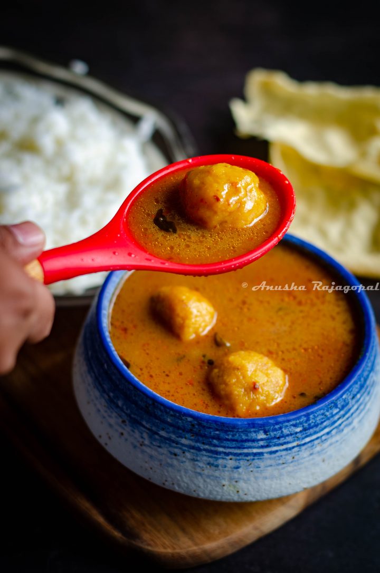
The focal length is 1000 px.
- what depth is the red plastic spoon at
In cm, please.
- Roughly 43.9 cm
- what depth is the lentil dumpling ball at <222, 196> at
In cm, please.
- Roughly 44.8 cm
- what depth is point <324, 456> at
In cm, please.
- Roughly 45.7 cm
- what depth is the speckled bowl rim at
In cm, please.
- Roughly 43.3 cm
- what depth is point <274, 209> at
In cm, please.
- Roughly 47.5 cm
- what depth is point <302, 381> at
In cm, please.
- Roughly 46.7 cm
- How far is point <124, 398> from me, looking through this camera (cm)?
- Roughly 45.0 cm
